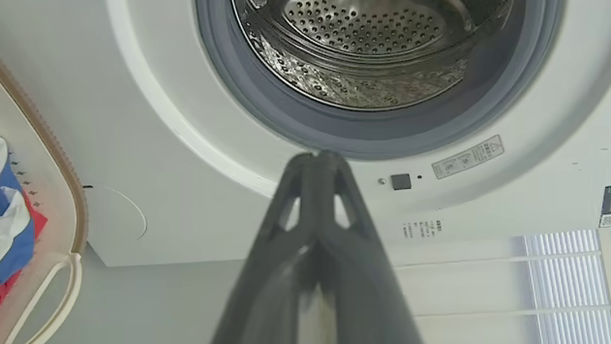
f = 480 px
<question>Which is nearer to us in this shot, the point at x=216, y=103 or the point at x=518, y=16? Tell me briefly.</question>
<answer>Going with the point at x=518, y=16.</answer>
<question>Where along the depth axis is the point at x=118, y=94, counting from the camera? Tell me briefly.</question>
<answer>52.1 cm, roughly.</answer>
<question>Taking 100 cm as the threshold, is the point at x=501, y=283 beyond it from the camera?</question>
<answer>yes</answer>
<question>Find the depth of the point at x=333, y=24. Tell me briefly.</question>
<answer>That's 83.3 cm.</answer>
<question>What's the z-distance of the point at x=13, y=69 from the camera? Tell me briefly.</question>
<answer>It's 51.8 cm away.</answer>
